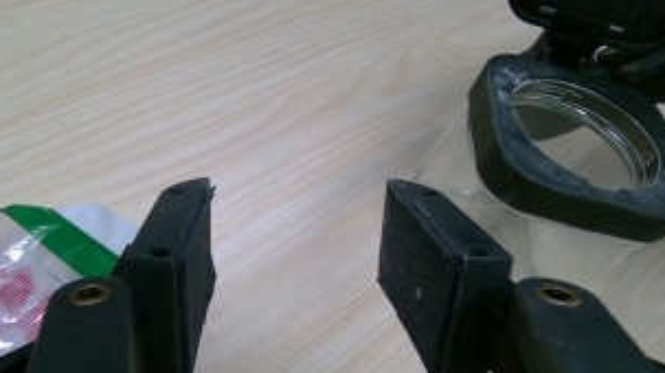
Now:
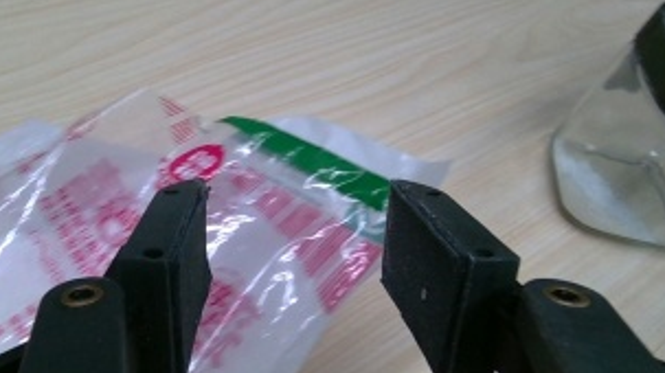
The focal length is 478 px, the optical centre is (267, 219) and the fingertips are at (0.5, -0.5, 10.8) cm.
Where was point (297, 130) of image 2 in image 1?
[84, 221]
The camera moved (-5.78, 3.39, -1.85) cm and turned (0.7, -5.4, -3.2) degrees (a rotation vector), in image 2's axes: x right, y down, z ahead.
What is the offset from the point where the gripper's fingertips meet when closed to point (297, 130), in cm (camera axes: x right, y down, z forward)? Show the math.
In image 1: (84, 221)
Lens distortion: small
Without the rotation = (84, 221) rotated by (-0.7, 5.4, 3.2) degrees = (134, 218)
Parallax in x = 134 - 297 = -163 px
Pixels from centre = 134 - 267 = -133 px
Depth = (focal length * move right - pixels from centre * move ahead) / parallax = (478 * (-5.78) - (-133) * (-1.85)) / (-163) = (-2762.84 - 246.05) / (-163) = -3008.89 / (-163) = 18.5 cm
Right of the camera = (x - centre x) * depth / focal length = (297 - 267) * 18.5 / 478 = 1.2 cm
Down from the camera = (y - centre y) * depth / focal length = (130 - 219) * 18.5 / 478 = -3.4 cm
From the fingertips = (right, down, depth) - fingertips = (1.2, -3.4, 18.5) - (0.5, -0.5, 10.8) = (0.7, -2.9, 7.7) cm
Between the fingers? no
